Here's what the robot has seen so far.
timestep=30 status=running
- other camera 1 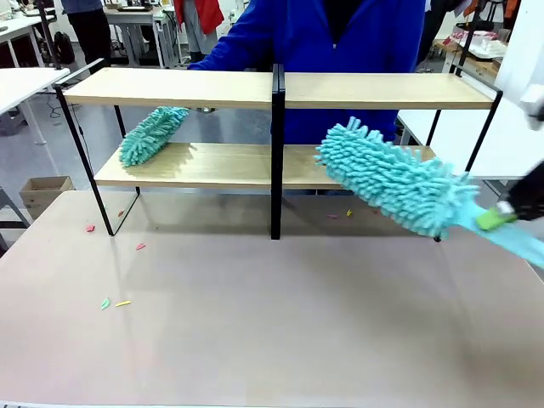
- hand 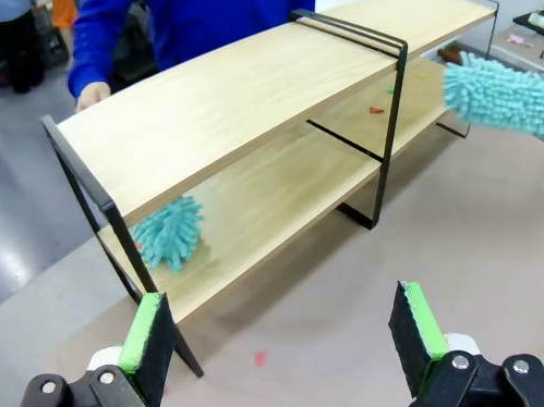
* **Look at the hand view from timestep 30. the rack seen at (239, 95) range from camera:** 42.8 cm
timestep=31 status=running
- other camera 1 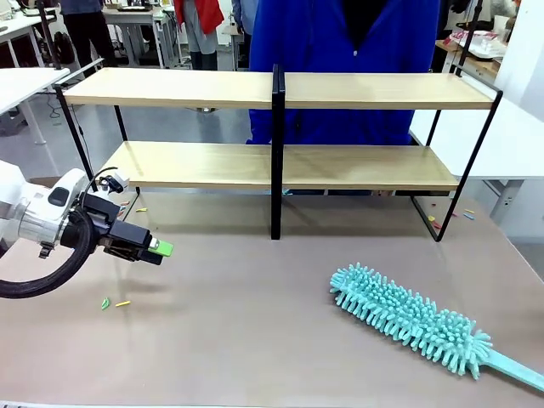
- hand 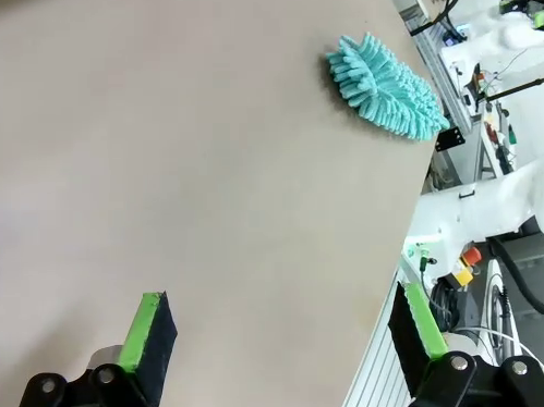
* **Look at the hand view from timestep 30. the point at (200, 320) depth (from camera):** 60.6 cm
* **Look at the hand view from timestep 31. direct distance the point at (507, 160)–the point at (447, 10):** 88.6 cm
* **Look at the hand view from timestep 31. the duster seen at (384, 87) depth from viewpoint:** 45.6 cm
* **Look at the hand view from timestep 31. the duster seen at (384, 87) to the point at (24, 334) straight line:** 44.4 cm
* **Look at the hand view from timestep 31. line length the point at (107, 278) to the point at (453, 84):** 174.4 cm
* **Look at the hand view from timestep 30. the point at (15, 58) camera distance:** 251.6 cm
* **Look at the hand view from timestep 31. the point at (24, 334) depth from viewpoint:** 16.7 cm
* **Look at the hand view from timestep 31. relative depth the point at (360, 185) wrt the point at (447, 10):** -99.7 cm
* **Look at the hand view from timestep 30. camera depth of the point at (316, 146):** 64.5 cm
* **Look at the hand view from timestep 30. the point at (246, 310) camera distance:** 61.7 cm
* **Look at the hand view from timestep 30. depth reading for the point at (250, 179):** 59.4 cm
